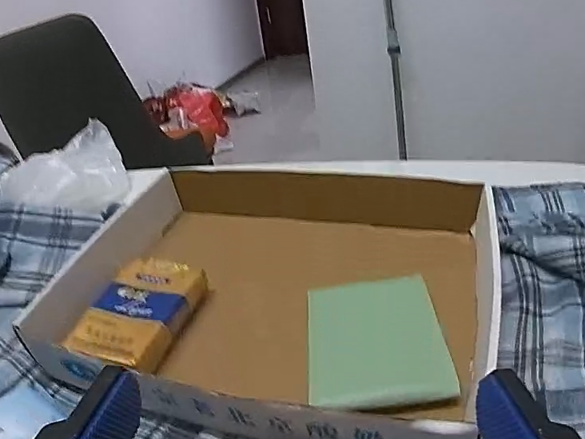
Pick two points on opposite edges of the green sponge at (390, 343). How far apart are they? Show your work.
Actual size ≈ 6.9 cm
Edges: (308, 353), (444, 338)
Size in the image = √((444 − 308)² + (353 − 338)²) = 137 px
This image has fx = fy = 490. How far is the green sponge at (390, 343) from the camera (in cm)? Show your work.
Distance = focal length × actual size ÷ size in the image = 490 × 6.9 ÷ 137 = 24.7 cm
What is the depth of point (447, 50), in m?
1.219
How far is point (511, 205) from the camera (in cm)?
35.6
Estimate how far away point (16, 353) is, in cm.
26.7
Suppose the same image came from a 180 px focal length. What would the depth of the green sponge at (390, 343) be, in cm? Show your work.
Distance = focal length × actual size ÷ size in the image = 180 × 6.9 ÷ 137 = 9.1 cm
